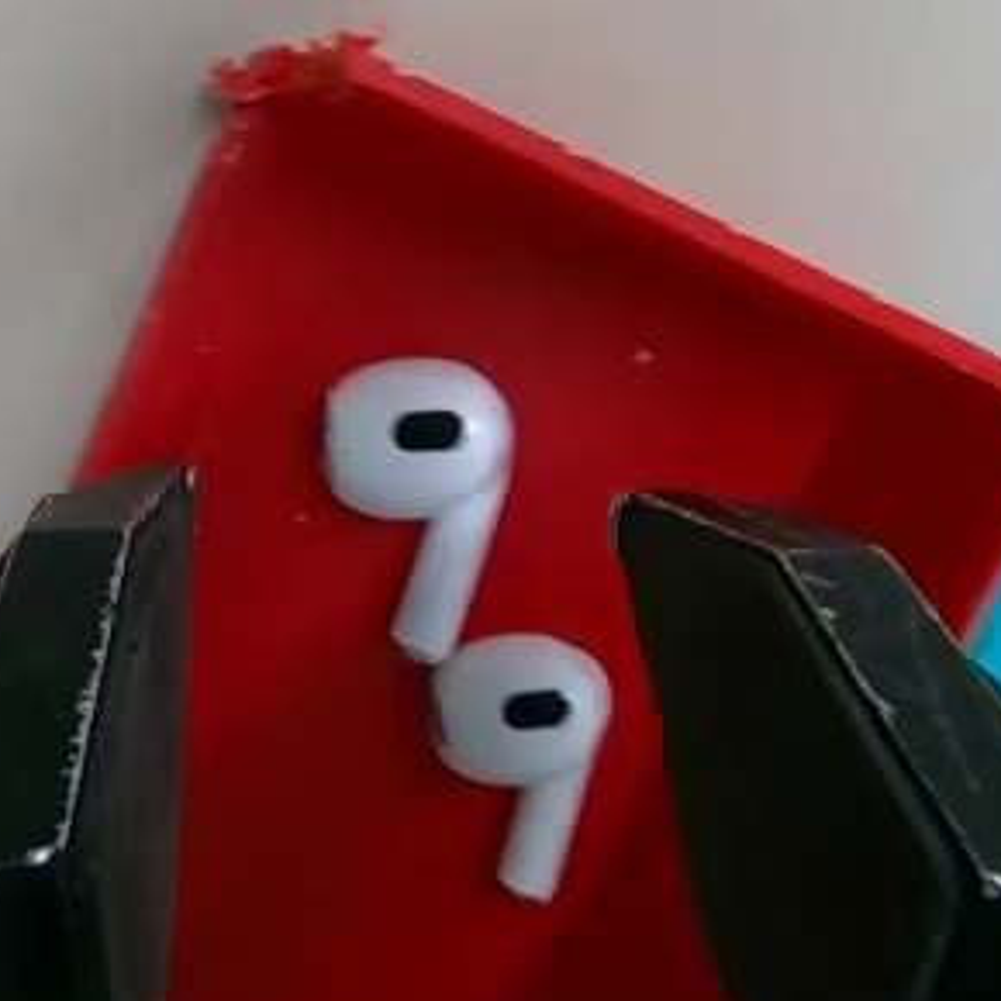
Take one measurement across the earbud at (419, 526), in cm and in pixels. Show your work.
Physical span ≈ 2.9 cm
Endpoints: (419, 360), (419, 657)
Span in the image = 657 − 360 = 297 px
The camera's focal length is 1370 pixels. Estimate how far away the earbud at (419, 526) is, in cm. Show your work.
Depth = focal length × physical span / span in the image = 1370 × 2.9 / 297 = 13.4 cm
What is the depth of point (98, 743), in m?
0.07
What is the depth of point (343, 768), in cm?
13.6
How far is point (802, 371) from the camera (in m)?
0.13
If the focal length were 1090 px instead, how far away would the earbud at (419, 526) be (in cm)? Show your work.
Depth = focal length × physical span / span in the image = 1090 × 2.9 / 297 = 10.6 cm
